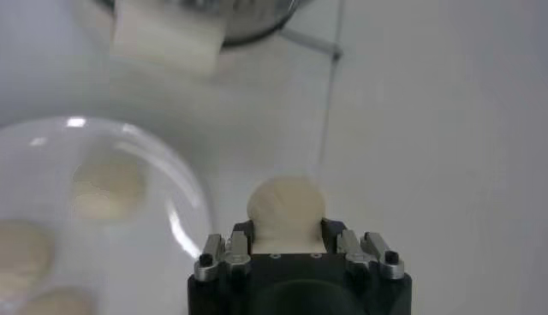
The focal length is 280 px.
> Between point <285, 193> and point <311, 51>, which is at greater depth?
Point <311, 51>.
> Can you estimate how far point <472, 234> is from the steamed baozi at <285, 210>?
0.766 metres.
